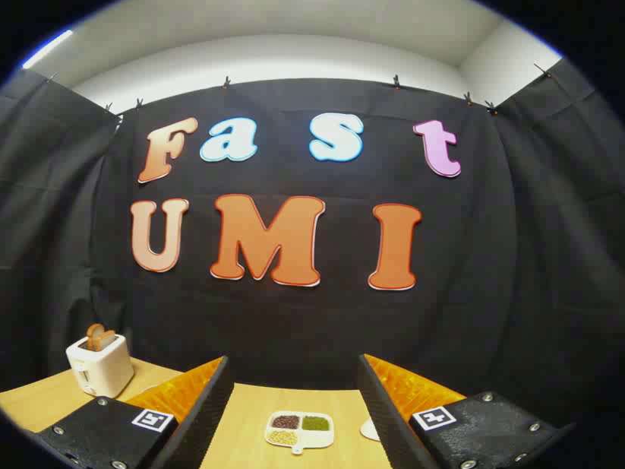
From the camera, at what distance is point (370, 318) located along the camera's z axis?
702 millimetres

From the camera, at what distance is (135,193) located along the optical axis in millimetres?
802

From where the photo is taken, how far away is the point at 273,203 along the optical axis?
75.6 centimetres

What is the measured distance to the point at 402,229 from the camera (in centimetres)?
72.6

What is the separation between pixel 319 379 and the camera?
0.683m

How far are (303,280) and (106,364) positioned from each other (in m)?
0.629

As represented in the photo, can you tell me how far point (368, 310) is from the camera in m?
0.705

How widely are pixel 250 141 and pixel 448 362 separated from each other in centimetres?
111.8

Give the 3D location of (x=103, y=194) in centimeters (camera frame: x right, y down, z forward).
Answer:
(-92.8, -24.2, 81.5)

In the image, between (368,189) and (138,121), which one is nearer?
(368,189)

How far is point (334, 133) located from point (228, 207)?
44.7 centimetres

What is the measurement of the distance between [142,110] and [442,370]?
1.810 meters

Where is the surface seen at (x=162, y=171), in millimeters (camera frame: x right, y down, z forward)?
(-563, -294, 804)

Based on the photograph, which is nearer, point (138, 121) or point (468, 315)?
point (468, 315)

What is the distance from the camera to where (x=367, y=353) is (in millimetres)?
688

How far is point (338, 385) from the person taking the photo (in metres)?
0.677

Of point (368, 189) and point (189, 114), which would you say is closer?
point (368, 189)

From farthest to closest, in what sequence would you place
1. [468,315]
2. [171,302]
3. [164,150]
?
[164,150] → [171,302] → [468,315]

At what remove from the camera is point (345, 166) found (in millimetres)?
757

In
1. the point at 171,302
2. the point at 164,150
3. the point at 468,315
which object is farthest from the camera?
the point at 164,150

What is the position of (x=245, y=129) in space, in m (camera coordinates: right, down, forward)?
(-0.229, -0.436, 0.796)

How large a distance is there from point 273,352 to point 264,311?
0.531 ft

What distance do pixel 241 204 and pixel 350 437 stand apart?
0.796 m
